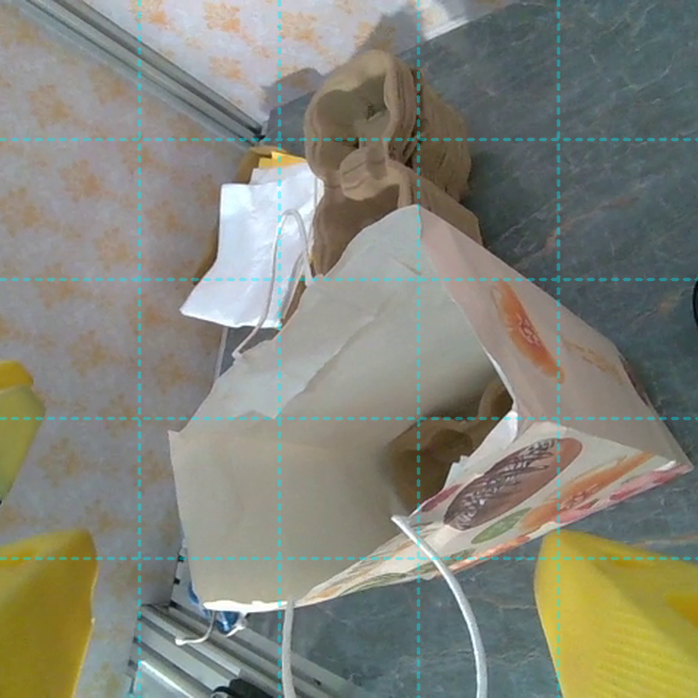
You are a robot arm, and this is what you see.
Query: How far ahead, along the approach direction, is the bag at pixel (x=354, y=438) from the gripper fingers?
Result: 0.293 m.
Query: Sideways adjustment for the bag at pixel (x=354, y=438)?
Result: 0.029 m right.
